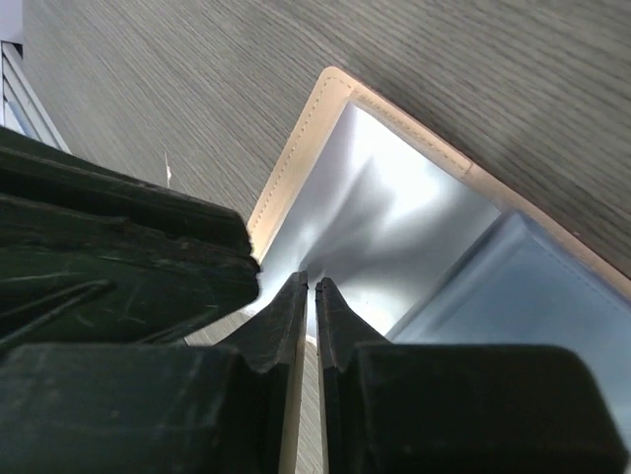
Prompt: Depth estimate for point [103, 318], please. Answer in millimetres. Number only.
Response: 90

Prompt: More than 40 mm between the camera and point [413, 444]?
Response: Nope

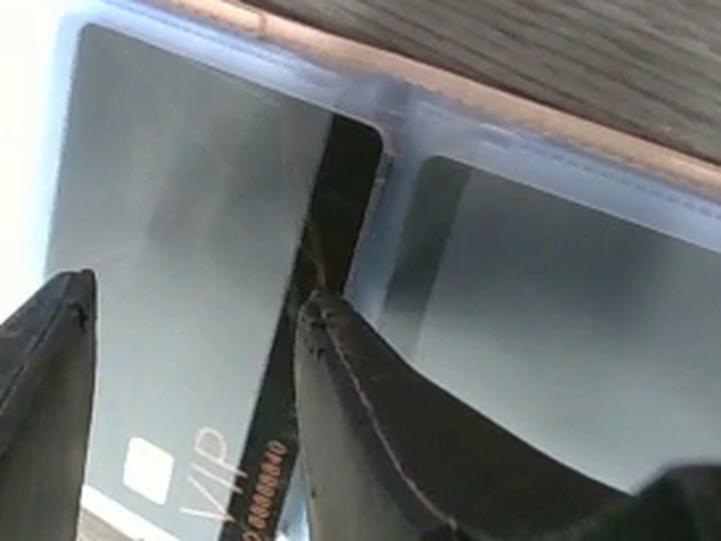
Prompt: Depth estimate for point [202, 11], please. Answer in millimetres. Number only.
Response: 159

Prompt: More than 120 mm between the camera and point [466, 246]?
Response: Yep

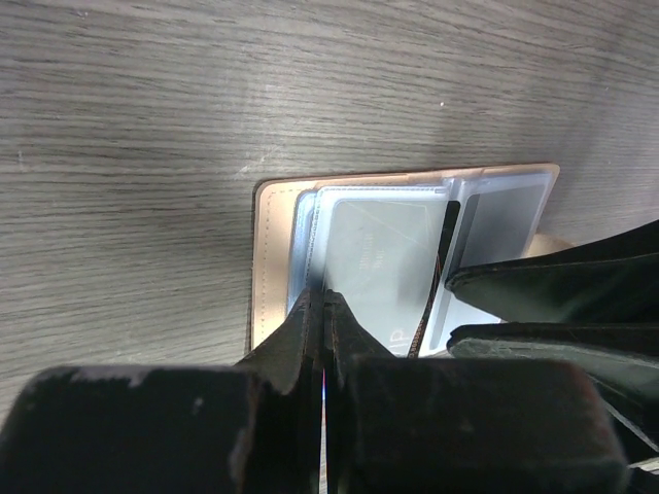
Prompt: Depth estimate for point [422, 308], please. Answer in millimetres. Number only.
Response: 194

Prompt: More than 400 mm between the camera and point [410, 282]?
Response: Nope

